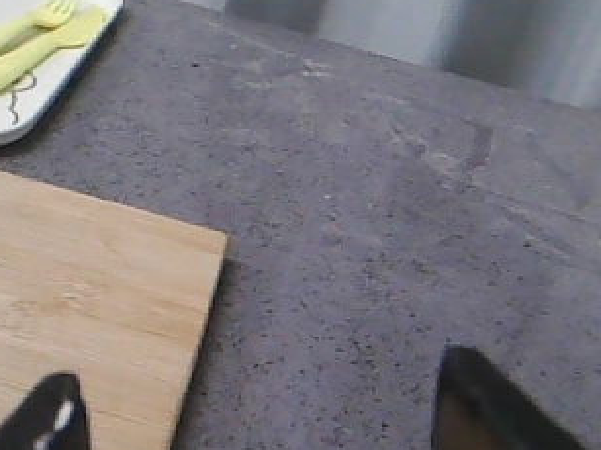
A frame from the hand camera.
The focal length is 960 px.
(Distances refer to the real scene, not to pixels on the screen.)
how far is it the point at (539, 445) to the point at (580, 353)
A rough figure will do. Tell me briefly. Answer: ~40 cm
Give me the depth of the point at (153, 122). A rough figure will do. Tell me briefly. Answer: Approximately 56 cm.
is the point at (288, 120) more distant from the lens than the point at (551, 314)
Answer yes or no. Answer: yes
how far away is the point at (580, 353) from the camera in this shot
A rough figure will do. Tell me briefly. Answer: Somewhere near 48 cm.
Range to the point at (2, 196)? A rough figure will do. Tell me briefly. Answer: I'd say 43 cm.
In terms of distance from the camera, does the point at (539, 445) exceed the point at (462, 16)? Answer yes or no. Answer: no
